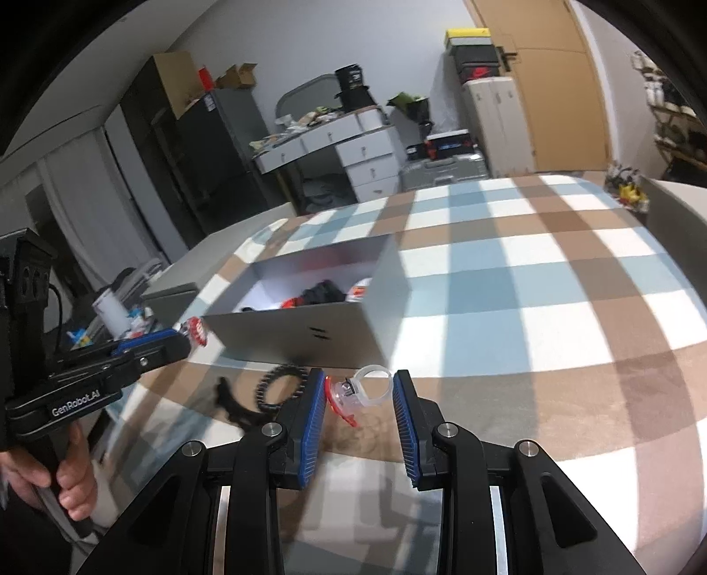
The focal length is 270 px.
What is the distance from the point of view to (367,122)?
1.37m

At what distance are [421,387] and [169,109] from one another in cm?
279.6

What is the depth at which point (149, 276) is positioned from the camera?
1.35 metres

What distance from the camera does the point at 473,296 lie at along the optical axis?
22.4 cm

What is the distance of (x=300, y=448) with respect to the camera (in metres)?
0.07

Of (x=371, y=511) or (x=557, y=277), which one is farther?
(x=557, y=277)

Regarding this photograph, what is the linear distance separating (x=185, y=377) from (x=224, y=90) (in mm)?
2212

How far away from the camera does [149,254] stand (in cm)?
256.0

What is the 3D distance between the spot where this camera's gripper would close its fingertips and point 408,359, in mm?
76

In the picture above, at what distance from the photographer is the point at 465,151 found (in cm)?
114.0

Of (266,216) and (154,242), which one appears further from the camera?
(154,242)

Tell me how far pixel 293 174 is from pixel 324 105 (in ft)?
2.10

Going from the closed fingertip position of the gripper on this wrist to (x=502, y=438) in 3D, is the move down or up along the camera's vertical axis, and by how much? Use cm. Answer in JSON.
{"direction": "down", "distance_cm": 3.7}

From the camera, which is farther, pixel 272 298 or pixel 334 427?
pixel 272 298

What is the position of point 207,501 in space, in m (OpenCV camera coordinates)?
(-0.040, 0.051, 0.049)

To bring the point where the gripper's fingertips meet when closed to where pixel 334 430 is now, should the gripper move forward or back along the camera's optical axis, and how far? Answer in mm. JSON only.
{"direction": "forward", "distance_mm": 41}

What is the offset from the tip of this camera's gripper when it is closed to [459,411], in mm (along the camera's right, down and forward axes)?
(59, 27, 20)

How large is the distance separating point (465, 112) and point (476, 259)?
187.9cm

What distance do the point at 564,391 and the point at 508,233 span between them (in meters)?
0.22

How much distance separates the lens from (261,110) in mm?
1776

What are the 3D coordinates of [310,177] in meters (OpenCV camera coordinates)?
(-0.417, -1.078, 2.067)

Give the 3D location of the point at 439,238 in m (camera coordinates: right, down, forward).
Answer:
(0.099, -0.086, 0.326)

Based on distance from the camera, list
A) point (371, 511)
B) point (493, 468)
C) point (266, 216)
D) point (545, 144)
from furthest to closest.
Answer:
point (545, 144), point (266, 216), point (371, 511), point (493, 468)

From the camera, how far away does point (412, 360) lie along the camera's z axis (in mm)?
195

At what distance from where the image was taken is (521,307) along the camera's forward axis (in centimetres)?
19.3

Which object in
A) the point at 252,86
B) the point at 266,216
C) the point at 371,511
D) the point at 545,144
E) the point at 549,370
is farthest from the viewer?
the point at 252,86

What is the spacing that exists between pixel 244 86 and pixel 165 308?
2127 mm
